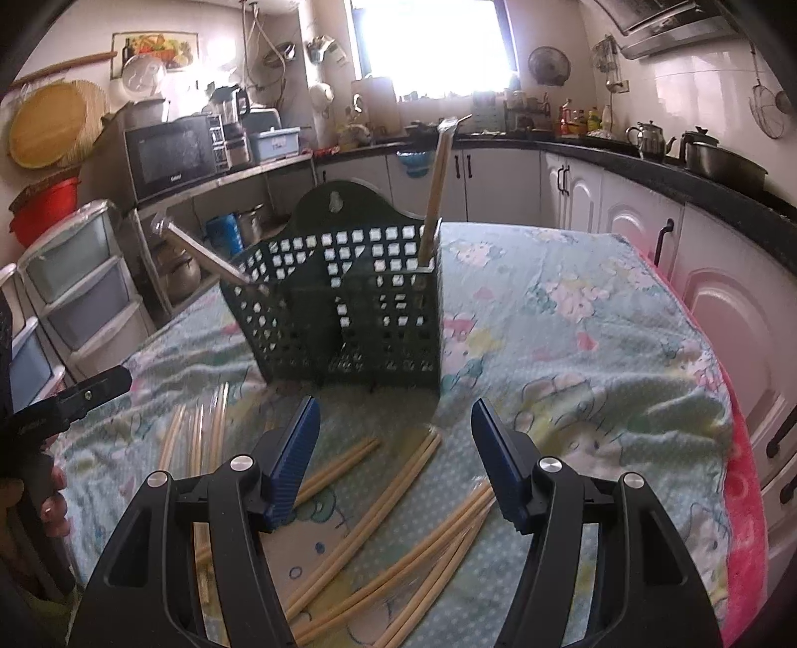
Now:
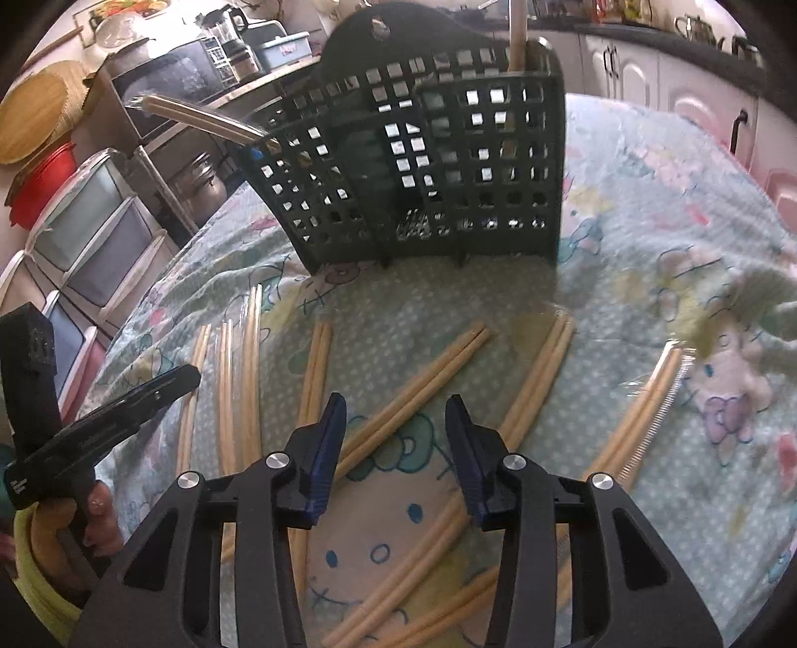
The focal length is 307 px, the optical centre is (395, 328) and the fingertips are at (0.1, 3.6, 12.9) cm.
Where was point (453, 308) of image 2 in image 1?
[360, 422]
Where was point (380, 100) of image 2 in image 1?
[329, 259]
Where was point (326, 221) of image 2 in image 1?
[280, 349]
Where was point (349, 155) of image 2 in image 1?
[300, 310]
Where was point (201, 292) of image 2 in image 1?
[179, 377]
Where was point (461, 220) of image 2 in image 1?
[371, 362]
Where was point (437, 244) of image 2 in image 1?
[356, 376]
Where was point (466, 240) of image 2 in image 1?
[377, 375]
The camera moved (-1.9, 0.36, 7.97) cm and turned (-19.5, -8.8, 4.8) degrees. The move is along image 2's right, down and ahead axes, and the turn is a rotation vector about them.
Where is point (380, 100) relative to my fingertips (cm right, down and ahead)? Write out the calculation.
Same point in image 1: (329, 259)
Lens distortion: too large to triangulate
Depth by eye ≈ 16.2 cm
Right of the camera ≈ -1.0 cm
Down from the camera ≈ -15.1 cm
Offset = (right, down, depth) - fingertips = (-1.0, -15.1, 16.2) - (0.1, 3.6, 12.9) = (-1.1, -18.7, 3.3) cm
Between the fingers? no
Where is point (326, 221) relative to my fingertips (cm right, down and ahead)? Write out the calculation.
Same point in image 1: (280, 349)
Lens distortion: too large to triangulate
Depth by eye ≈ 18.0 cm
Right of the camera ≈ -4.3 cm
Down from the camera ≈ -6.6 cm
Offset = (right, down, depth) - fingertips = (-4.3, -6.6, 18.0) - (0.1, 3.6, 12.9) = (-4.4, -10.2, 5.1) cm
Between the fingers? no
